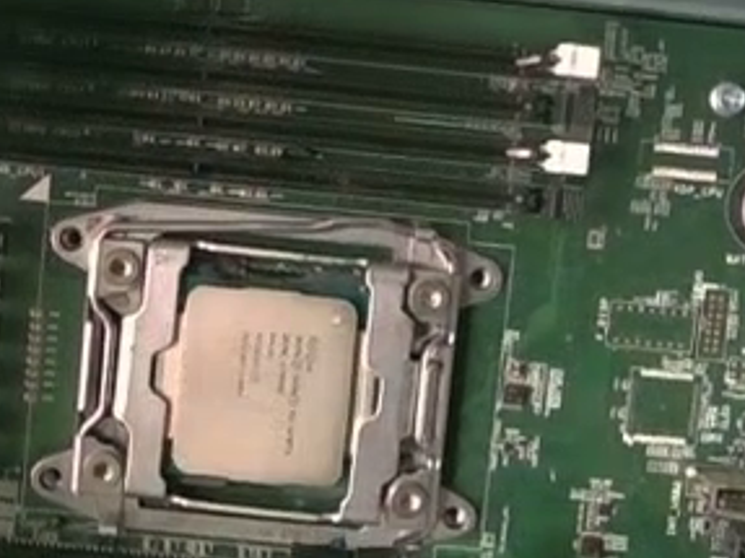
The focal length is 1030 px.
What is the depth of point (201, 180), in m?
0.237
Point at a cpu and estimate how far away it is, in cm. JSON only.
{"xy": [268, 388], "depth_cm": 23.1}
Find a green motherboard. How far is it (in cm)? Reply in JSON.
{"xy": [681, 369], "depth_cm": 24.0}
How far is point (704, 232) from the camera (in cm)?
23.9
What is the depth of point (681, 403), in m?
0.240
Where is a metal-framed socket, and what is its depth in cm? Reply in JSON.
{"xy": [102, 354], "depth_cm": 23.5}
